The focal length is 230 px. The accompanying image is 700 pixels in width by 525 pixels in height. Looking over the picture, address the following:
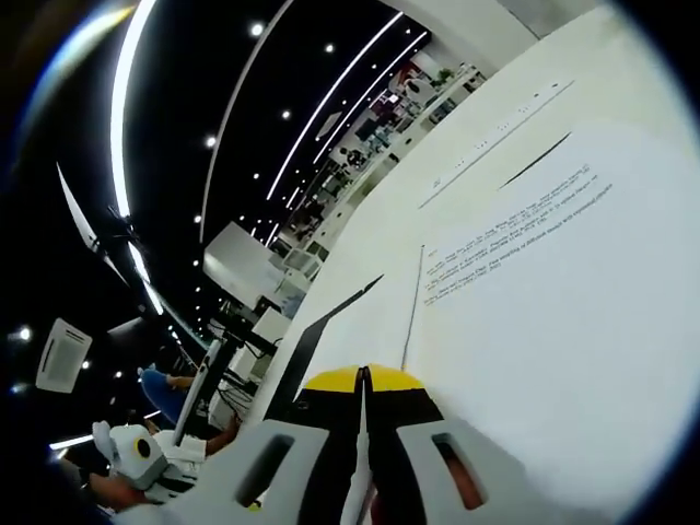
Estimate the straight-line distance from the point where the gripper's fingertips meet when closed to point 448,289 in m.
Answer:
0.07

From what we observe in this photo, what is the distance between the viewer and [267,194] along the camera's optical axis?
524.0 cm

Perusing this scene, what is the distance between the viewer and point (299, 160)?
5.34 metres

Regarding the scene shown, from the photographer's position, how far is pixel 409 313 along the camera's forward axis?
0.532ft

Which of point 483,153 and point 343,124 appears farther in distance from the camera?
point 343,124

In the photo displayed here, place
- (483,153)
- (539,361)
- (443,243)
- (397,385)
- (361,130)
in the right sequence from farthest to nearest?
(361,130) → (483,153) → (443,243) → (397,385) → (539,361)

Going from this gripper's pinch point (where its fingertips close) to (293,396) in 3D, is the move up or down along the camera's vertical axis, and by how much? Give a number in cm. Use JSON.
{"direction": "down", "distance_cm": 10.4}

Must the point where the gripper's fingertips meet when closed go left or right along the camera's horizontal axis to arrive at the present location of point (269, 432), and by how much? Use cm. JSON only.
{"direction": "left", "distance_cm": 2.9}

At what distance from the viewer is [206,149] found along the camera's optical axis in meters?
2.42

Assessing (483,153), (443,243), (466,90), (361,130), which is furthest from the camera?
(361,130)

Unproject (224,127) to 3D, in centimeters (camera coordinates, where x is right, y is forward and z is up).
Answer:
(-167.3, 214.8, 175.5)

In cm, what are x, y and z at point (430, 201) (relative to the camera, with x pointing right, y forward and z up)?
(9.7, 29.2, 8.8)

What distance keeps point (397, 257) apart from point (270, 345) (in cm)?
47.7

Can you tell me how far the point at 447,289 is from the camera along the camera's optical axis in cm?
14.0

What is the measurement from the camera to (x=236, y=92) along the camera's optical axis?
182.0cm

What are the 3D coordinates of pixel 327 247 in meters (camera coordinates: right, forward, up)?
(-0.388, 2.892, 0.248)

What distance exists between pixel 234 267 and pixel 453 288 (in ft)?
15.32

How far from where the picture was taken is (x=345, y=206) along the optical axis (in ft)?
8.38

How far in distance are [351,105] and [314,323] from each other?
646.4 centimetres

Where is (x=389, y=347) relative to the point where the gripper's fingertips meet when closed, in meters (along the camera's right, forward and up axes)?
(0.018, 0.031, 0.005)

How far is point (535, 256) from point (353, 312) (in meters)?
0.21

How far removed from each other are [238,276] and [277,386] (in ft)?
14.01

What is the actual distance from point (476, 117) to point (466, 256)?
41.0 cm

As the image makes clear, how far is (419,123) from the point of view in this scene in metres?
1.79

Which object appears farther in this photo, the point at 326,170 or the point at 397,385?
the point at 326,170

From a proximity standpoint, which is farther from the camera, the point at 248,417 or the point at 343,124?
the point at 343,124

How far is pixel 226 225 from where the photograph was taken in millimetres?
4557
